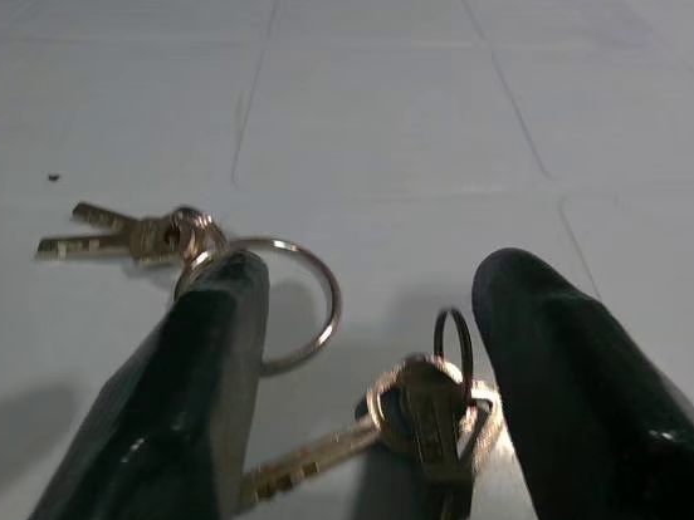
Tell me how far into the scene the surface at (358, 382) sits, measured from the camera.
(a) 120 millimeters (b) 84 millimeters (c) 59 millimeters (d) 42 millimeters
a
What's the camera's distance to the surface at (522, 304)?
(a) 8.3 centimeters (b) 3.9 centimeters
a
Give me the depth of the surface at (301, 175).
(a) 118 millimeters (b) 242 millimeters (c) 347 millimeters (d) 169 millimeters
d
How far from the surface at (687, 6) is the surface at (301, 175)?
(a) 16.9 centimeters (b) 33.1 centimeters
b
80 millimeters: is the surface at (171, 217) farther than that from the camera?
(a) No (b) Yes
b
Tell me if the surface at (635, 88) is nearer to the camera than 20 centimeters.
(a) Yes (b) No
b
